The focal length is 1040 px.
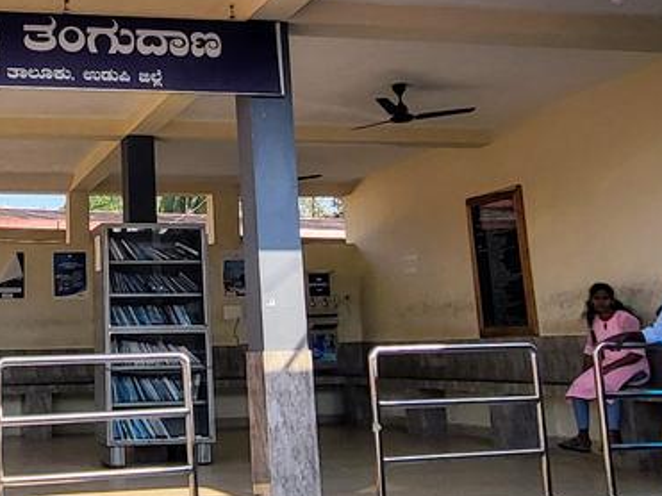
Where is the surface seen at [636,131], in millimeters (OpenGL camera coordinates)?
(2323, 956, -8757)

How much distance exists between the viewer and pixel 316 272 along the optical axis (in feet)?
41.7

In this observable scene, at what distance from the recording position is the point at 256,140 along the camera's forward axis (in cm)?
618

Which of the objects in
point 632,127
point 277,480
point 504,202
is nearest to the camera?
point 277,480

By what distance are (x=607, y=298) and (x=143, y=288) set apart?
138 inches

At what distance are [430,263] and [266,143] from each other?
19.1ft

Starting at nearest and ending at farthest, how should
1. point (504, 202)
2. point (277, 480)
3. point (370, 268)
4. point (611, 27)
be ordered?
point (277, 480) < point (611, 27) < point (504, 202) < point (370, 268)

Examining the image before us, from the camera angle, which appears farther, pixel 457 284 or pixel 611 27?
pixel 457 284

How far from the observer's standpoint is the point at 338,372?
12.2 metres

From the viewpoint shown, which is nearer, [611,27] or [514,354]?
[611,27]

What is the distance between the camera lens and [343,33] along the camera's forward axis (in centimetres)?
669

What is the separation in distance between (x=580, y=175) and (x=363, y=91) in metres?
2.02

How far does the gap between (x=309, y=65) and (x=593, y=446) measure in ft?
12.2

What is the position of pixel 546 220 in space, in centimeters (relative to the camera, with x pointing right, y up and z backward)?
(186, 29, -992)

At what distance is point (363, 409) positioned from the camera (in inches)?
461

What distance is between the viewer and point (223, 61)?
244 inches

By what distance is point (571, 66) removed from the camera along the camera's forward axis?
856 centimetres

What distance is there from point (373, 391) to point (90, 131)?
4.38m

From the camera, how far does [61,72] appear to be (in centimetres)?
578

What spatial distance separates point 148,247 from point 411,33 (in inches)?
114

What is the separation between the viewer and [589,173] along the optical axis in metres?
9.38

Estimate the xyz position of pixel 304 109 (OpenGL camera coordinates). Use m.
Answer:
(-0.26, 1.25, -9.44)
